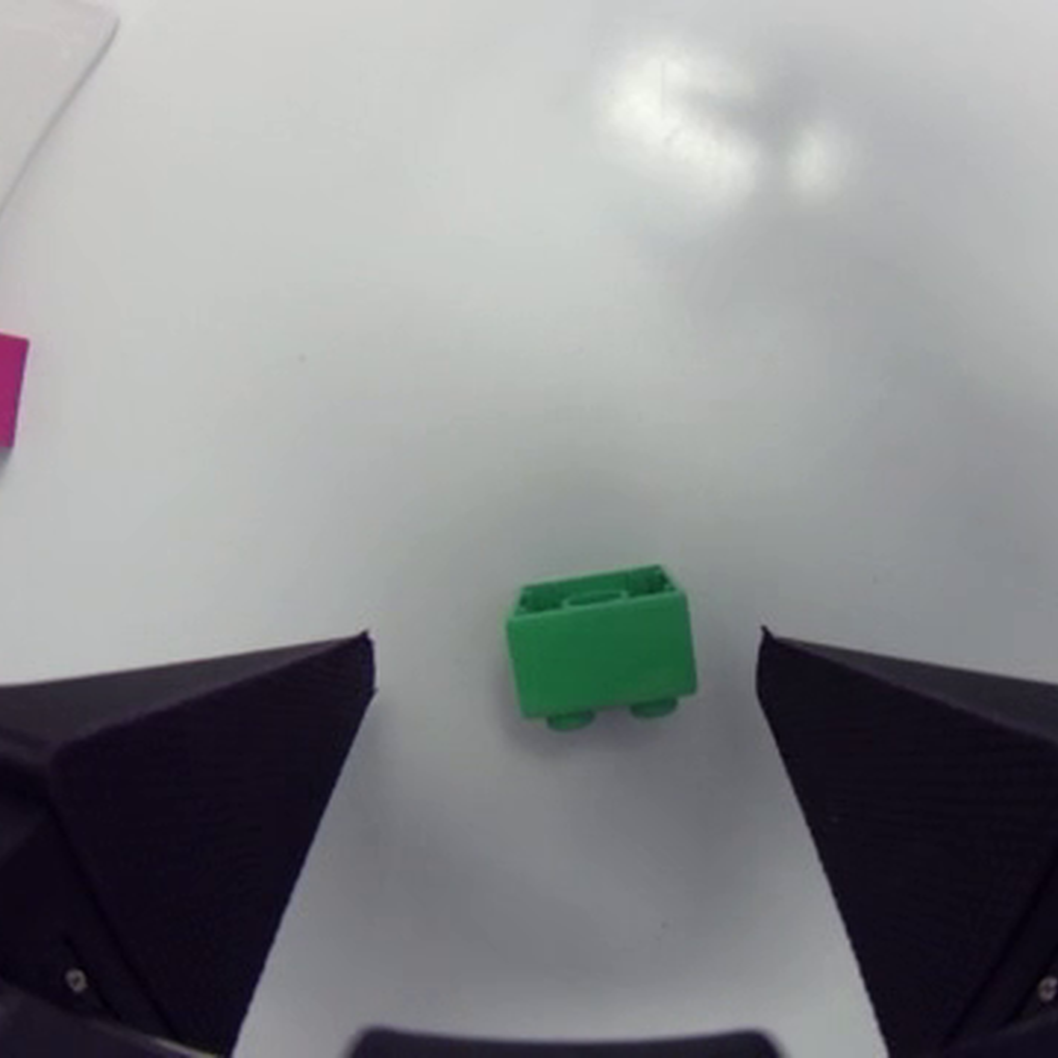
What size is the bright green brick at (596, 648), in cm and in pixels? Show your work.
Actual size ≈ 3.4 cm
Endpoints: (513, 660), (691, 636)
Apparent size = sqrt((691 - 513)^2 + (660 - 636)^2) = 180 px
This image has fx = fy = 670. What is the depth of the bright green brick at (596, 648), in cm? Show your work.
Distance = focal length * actual size / apparent size = 670 * 3.4 / 180 = 12.7 cm
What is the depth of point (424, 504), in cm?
14.4
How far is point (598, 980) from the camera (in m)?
0.147
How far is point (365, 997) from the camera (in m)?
0.149
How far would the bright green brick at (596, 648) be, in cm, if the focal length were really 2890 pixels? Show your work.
Distance = focal length * actual size / apparent size = 2890 * 3.4 / 180 = 54.6 cm
